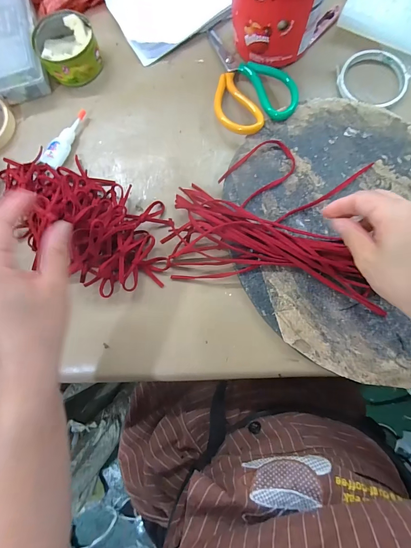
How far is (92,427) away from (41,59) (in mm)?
716

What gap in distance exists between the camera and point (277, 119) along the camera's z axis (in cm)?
36.9

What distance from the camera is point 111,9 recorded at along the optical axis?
420mm

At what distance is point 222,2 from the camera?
16.43 inches

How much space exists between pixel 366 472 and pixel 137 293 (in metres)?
0.315

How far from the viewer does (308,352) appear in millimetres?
308

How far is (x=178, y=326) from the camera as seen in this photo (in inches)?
13.32

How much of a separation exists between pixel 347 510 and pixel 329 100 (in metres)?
0.437

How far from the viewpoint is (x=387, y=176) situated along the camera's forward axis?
34.4 cm

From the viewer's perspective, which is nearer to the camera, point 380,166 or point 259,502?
point 259,502

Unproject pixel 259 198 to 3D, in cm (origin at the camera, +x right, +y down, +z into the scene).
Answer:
(6.6, -9.2, 35.0)

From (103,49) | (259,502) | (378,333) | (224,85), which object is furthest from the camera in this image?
(103,49)

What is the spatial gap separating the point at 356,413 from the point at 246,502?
11.00 inches

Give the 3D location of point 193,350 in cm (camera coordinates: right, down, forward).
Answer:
(-1.4, 8.9, 32.9)

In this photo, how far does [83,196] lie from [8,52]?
23.8 cm

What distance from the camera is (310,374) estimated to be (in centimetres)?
32.1

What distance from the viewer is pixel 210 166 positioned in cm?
38.1

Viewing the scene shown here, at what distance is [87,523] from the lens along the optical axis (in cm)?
87.9

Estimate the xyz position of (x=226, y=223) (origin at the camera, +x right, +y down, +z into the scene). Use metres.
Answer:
(0.024, -0.056, 0.319)

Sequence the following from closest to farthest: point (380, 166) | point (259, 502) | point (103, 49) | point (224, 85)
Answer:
point (259, 502) → point (380, 166) → point (224, 85) → point (103, 49)

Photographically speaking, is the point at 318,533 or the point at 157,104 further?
the point at 157,104

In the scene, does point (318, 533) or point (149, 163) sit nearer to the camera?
point (318, 533)
